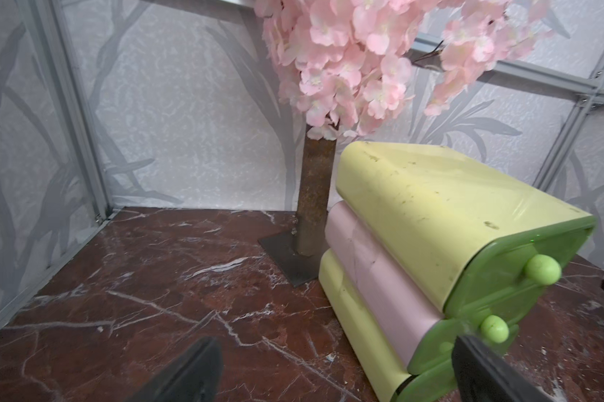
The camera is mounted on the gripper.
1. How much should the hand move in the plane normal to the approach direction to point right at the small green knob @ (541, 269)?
167 millimetres to the right, 41 millimetres down
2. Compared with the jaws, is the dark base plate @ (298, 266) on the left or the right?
left
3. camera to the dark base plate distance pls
436 millimetres
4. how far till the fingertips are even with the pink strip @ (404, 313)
94 millimetres
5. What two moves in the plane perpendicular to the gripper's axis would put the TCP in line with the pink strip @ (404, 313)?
61 millimetres to the right, 88 millimetres down
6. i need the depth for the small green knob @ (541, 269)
197 millimetres
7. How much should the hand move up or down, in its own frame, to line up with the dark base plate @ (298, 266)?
193 millimetres down
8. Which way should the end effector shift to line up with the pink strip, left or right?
right
